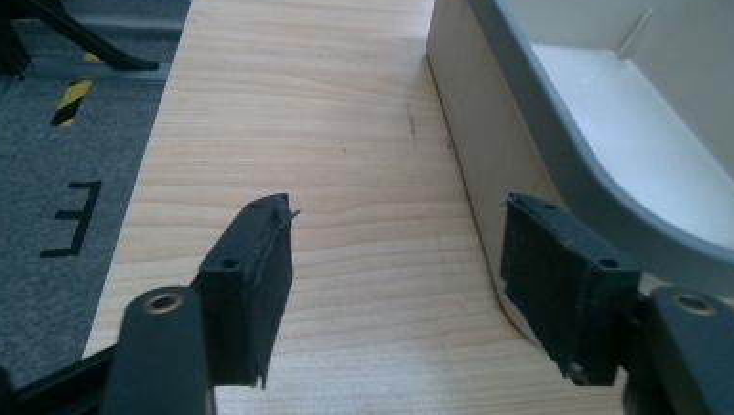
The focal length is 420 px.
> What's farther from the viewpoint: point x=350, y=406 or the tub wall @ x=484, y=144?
tub wall @ x=484, y=144
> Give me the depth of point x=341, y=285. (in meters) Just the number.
0.182
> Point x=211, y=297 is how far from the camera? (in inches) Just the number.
2.8
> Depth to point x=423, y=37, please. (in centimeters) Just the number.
32.7
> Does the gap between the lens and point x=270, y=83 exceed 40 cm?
No
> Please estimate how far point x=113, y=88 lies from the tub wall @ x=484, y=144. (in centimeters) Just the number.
113.9
